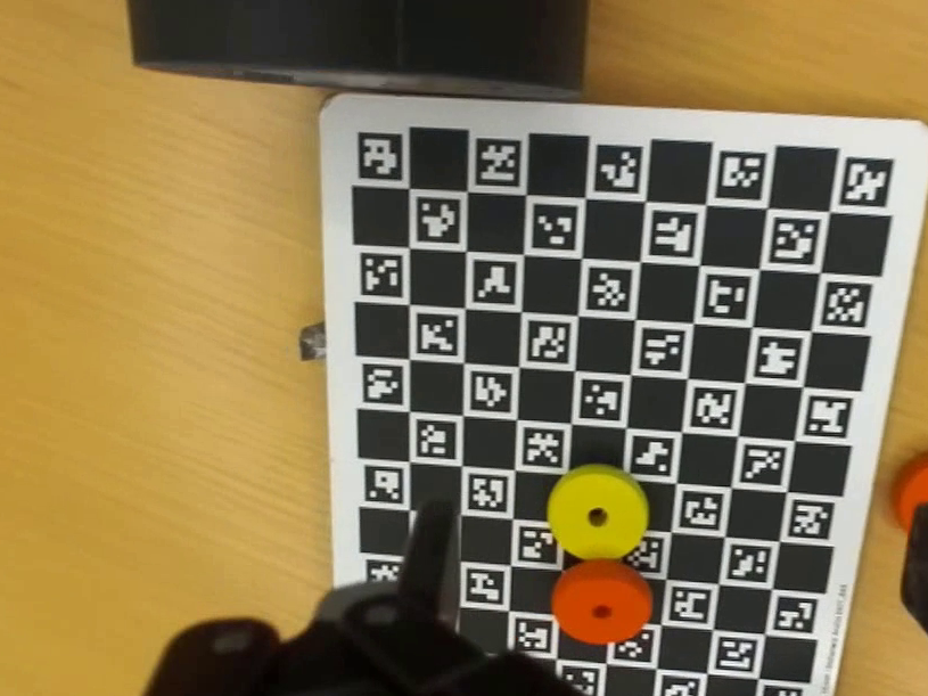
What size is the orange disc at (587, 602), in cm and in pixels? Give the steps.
Actual size ≈ 3.6 cm
Edge pixels: (552, 602), (651, 602)
Apparent size = 651 - 552 = 99 px
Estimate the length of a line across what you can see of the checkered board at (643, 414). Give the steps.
Actual size ≈ 19.7 cm
Edge pixels: (329, 399), (882, 426)
Apparent size = √((882 - 329)² + (426 - 399)²) = 554 px
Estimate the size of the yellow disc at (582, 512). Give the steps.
Actual size ≈ 3.6 cm
Edge pixels: (548, 512), (647, 512)
Apparent size = 647 - 548 = 99 px
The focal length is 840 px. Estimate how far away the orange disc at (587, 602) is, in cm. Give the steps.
Distance = focal length × actual size / apparent size = 840 × 3.6 / 99 = 30.5 cm
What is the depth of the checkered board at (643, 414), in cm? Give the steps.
Distance = focal length × actual size / apparent size = 840 × 19.7 / 554 = 29.9 cm
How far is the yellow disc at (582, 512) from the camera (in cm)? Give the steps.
Distance = focal length × actual size / apparent size = 840 × 3.6 / 99 = 30.5 cm
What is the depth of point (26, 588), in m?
0.39
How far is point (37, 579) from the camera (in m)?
0.38
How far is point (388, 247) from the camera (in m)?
0.29
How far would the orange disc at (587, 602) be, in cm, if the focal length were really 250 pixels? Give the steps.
Distance = focal length × actual size / apparent size = 250 × 3.6 / 99 = 9.1 cm
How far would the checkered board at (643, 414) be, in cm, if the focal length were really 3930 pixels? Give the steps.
Distance = focal length × actual size / apparent size = 3930 × 19.7 / 554 = 139.7 cm
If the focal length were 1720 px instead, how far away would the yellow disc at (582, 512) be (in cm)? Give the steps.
Distance = focal length × actual size / apparent size = 1720 × 3.6 / 99 = 62.5 cm
